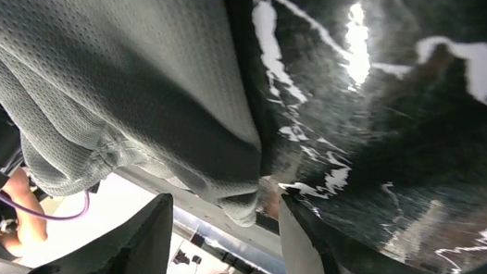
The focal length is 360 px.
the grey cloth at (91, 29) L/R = left
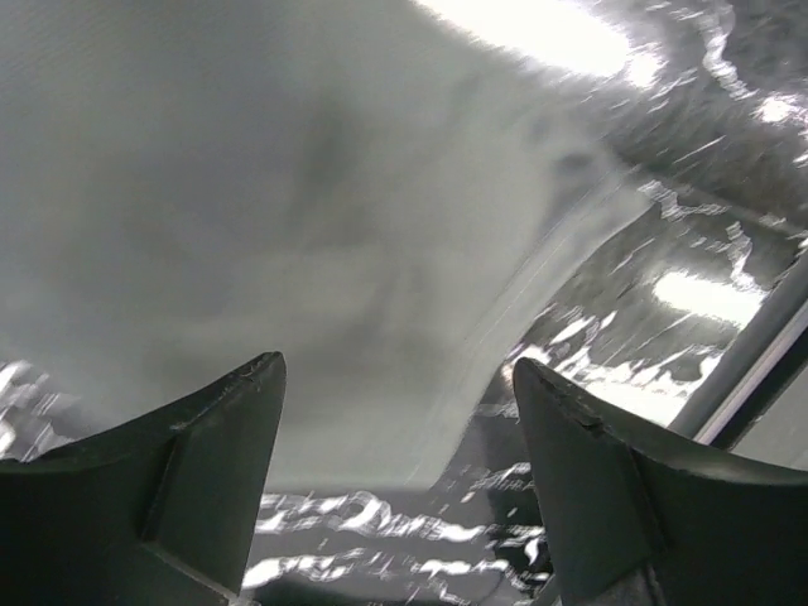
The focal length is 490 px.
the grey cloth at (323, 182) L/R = left
